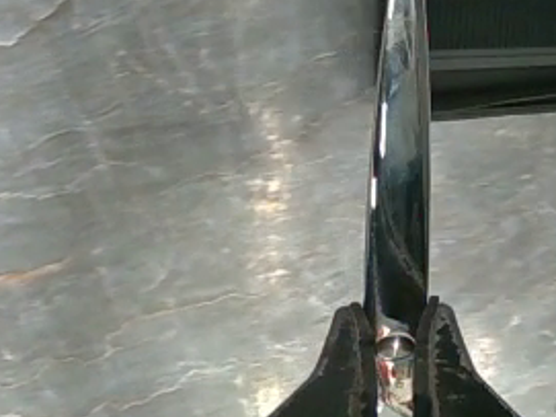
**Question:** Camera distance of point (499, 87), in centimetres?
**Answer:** Roughly 29.2 cm.

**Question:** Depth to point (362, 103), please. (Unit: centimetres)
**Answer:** About 29.3 cm from the camera.

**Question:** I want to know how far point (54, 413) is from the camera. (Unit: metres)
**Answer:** About 0.312 m from the camera.

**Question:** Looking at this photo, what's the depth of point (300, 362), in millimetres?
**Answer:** Close to 335 mm.

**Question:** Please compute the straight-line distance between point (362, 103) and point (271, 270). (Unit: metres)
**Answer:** ~0.072 m

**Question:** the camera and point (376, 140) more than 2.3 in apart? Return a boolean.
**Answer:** true

